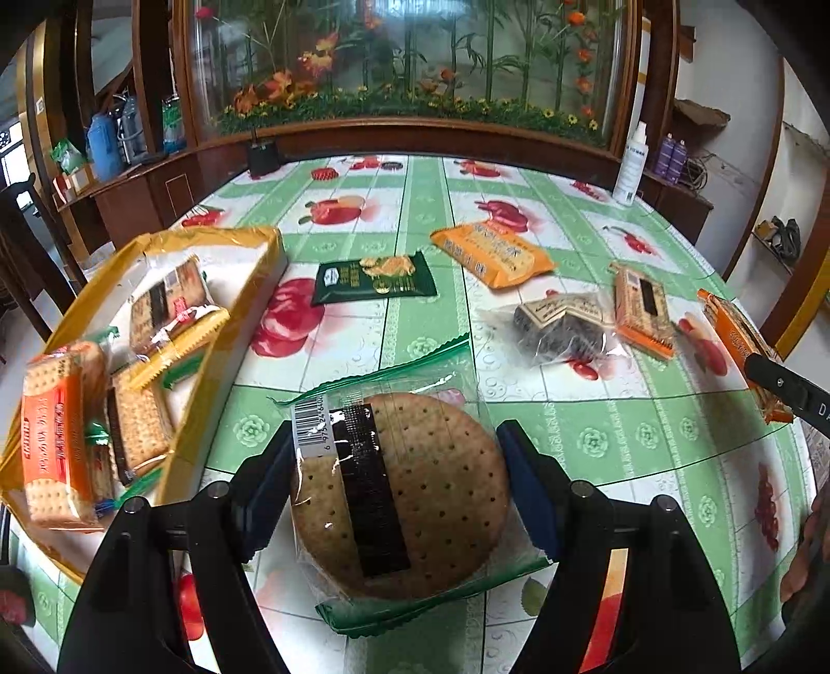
Would nudging the camera rightward bring the green fruit-print cloth at pixel (597, 441) closer to the middle of the view?
Answer: yes
In a right-to-left scan of the image, is the green fruit-print cloth at pixel (597, 441) met after or before the midpoint?
Answer: before
To keep the part of the yellow box at pixel (244, 332) in view, which half of the photo should you cover, the left or right?
Answer: right
